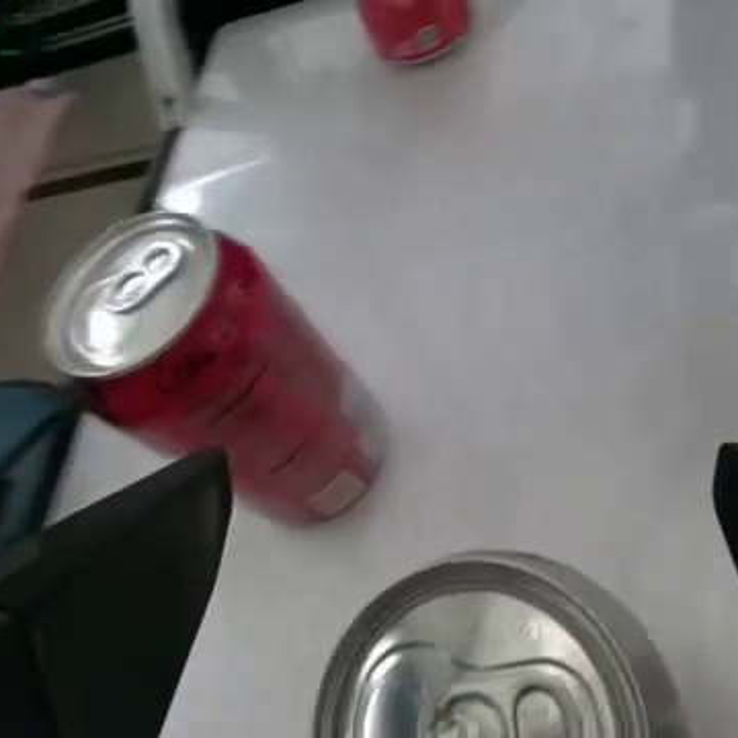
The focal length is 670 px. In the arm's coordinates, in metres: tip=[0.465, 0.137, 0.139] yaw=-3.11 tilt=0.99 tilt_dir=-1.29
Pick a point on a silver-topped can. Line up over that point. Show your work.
Silver-topped can: at (493, 652)
Where the gripper would land: (592, 646)
Error right in the image ≈ -0.003 m
Error up in the image ≈ -0.024 m
Image right, in the arm's axes = (cos(yaw), sin(yaw)) = (cos(-3.11), sin(-3.11)) = (-1.000, -0.032)
Image up, in the arm's axes = (-sin(yaw), cos(yaw)) = (0.032, -1.000)
Move = error right × image right + error up × image up = -0.003 × (-1.000, -0.032) + (-0.024) × (0.032, -1.000) = (0.002, 0.024) m
Target = tip + move = (0.465, 0.137) + (0.002, 0.024) = (0.467, 0.161) m
Length of the move = √(0.002² + 0.024²) = 0.024 m
Lined up to begin with (within 0.02 m)? 0.024 ≥ 0.02, so no
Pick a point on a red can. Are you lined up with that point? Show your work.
Red can: at (197, 351)
Where the gripper would land: (592, 646)
Error right in the image ≈ -0.073 m
Error up in the image ≈ 0.051 m
Image right, in the arm's axes = (cos(yaw), sin(yaw)) = (cos(-3.11), sin(-3.11)) = (-1.000, -0.032)
Image up, in the arm's axes = (-sin(yaw), cos(yaw)) = (0.032, -1.000)
Move = error right × image right + error up × image up = -0.073 × (-1.000, -0.032) + 0.051 × (0.032, -1.000) = (0.075, -0.049) m
Target = tip + move = (0.465, 0.137) + (0.075, -0.049) = (0.540, 0.088) m
Length of the move = √(0.075² + (-0.049)²) = 0.090 m
Lined up (within 0.02 m)? 0.090 ≥ 0.02, so no
